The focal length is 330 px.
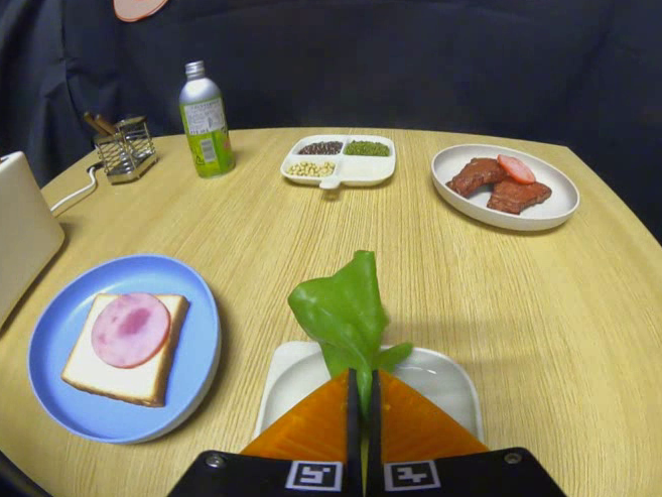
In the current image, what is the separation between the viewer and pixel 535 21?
0.40 meters

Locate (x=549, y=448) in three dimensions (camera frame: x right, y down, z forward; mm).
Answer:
(139, 156, 142)

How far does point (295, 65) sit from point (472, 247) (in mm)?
579

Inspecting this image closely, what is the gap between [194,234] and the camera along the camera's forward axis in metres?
0.37

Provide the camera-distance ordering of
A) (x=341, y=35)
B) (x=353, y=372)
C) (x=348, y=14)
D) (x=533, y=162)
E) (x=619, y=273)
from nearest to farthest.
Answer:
(x=353, y=372) < (x=619, y=273) < (x=533, y=162) < (x=348, y=14) < (x=341, y=35)

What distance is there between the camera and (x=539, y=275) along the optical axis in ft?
0.90

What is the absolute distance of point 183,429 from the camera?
183mm

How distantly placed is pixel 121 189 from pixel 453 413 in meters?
0.59

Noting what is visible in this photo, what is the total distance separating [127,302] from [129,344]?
0.159 ft

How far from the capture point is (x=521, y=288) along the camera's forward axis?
26.6cm

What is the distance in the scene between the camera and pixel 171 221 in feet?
1.28

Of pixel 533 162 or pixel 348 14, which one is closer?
pixel 533 162

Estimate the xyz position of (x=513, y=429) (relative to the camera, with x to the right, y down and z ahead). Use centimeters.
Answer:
(11.6, 14.1, 16.2)

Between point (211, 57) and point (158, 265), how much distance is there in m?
0.65

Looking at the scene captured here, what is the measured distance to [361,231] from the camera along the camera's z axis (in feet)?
1.16

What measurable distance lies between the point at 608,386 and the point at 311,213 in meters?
0.37

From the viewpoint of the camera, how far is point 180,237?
14.27 inches

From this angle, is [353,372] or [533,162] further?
[533,162]

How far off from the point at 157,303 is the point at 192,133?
30.2cm

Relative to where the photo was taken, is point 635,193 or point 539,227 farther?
point 635,193

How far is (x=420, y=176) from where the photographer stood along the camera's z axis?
44.6 cm

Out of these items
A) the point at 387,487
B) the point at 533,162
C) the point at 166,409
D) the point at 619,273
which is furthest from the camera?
the point at 533,162

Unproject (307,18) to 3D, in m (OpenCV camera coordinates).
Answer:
(-0.064, -0.535, 0.516)
